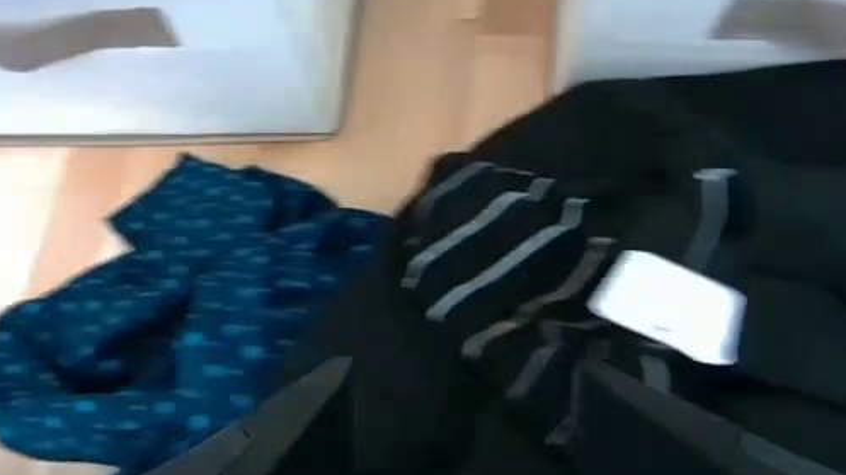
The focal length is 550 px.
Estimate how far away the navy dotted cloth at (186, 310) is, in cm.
27.3
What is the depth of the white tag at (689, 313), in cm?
16.9
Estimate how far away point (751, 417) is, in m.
0.177
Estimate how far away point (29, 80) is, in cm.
33.0
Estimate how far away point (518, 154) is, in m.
0.260
